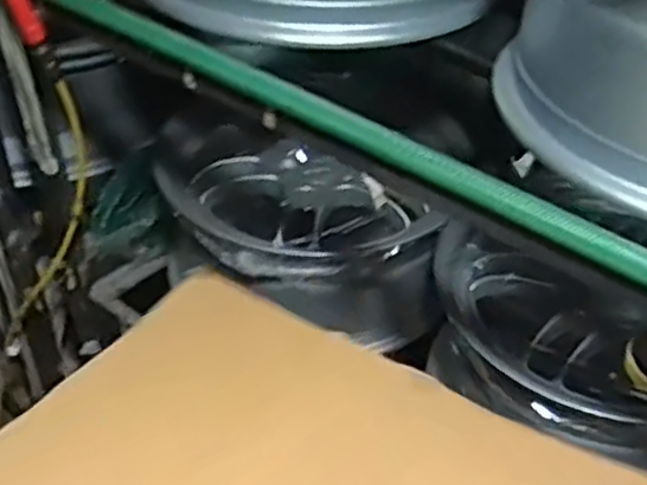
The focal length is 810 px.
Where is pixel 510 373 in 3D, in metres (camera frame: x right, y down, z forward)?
(0.211, 0.148, 0.897)

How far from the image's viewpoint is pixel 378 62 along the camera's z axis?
136.2 cm

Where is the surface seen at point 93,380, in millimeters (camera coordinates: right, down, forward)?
(-160, 97, 587)

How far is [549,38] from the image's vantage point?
68.6 centimetres

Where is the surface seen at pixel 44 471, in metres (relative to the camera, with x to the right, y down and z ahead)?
(-0.181, 0.150, 0.551)

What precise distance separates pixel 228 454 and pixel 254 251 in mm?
523

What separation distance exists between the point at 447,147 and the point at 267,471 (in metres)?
0.90

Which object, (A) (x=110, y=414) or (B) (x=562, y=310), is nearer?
(A) (x=110, y=414)

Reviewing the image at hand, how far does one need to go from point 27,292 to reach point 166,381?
874 millimetres

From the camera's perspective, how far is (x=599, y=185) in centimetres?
63.4

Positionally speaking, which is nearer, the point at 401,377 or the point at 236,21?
the point at 401,377

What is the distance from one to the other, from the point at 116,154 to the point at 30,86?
0.47m

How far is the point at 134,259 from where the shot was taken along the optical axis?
4.700 ft

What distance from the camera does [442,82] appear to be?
1.31m

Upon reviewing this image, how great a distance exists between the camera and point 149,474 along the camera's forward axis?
0.56 meters

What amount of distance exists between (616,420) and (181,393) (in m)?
0.49

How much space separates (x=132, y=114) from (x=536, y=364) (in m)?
0.91

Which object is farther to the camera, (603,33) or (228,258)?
(228,258)

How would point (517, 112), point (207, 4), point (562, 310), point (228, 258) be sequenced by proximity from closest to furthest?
point (517, 112) < point (207, 4) < point (562, 310) < point (228, 258)

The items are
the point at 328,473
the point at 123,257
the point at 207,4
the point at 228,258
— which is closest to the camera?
the point at 328,473

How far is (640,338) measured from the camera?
909mm

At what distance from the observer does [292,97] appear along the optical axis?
2.368ft

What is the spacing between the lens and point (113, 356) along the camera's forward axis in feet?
1.98
